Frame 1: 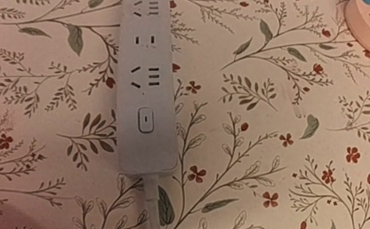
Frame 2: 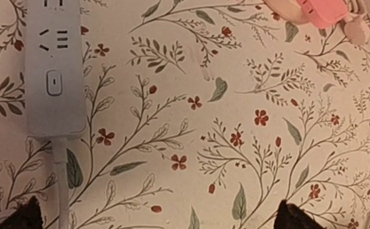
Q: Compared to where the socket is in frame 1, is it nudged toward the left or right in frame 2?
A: Left
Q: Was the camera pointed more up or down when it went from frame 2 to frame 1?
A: Up
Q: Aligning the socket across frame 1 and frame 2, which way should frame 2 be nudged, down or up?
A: Down
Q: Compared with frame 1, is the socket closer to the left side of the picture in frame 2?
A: Yes
